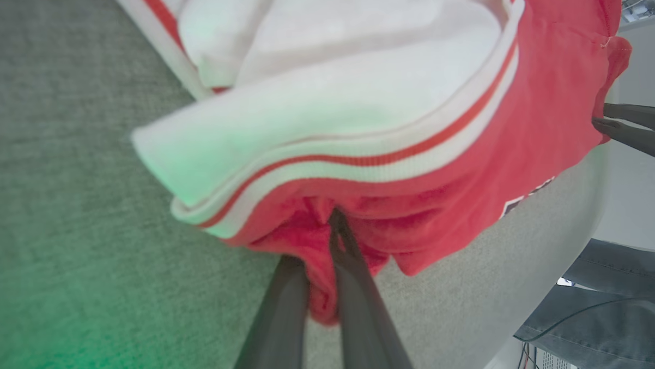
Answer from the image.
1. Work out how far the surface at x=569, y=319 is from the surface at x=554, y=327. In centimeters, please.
3.3 cm
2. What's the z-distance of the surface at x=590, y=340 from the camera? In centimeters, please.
47.7 cm
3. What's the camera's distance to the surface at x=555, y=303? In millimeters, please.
543 mm
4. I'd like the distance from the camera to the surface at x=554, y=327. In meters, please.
0.519 m
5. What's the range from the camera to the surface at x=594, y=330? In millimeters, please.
481 mm
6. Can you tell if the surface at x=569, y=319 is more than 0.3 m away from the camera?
Yes
